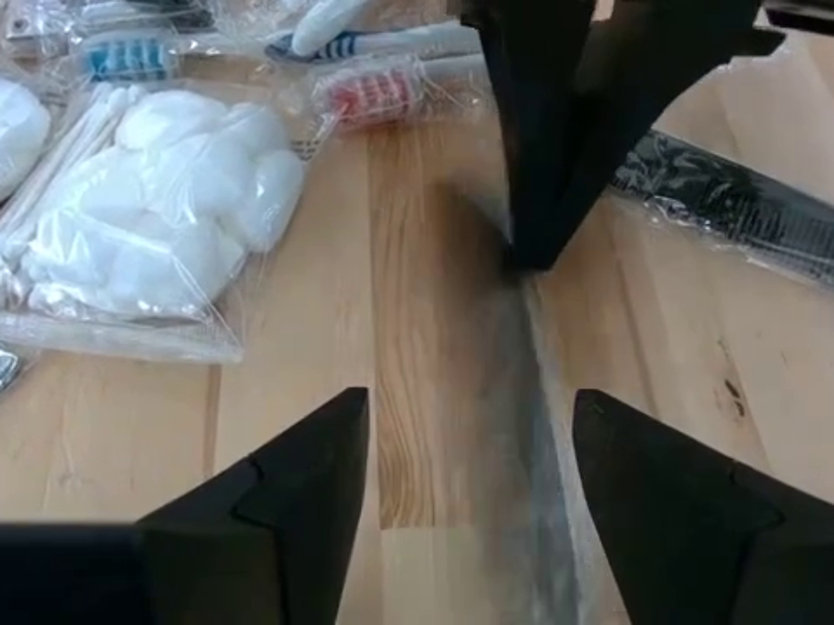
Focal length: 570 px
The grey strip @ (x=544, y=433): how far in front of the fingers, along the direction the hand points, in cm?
3.8
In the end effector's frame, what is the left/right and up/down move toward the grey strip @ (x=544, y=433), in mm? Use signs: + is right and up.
(+24, -29)
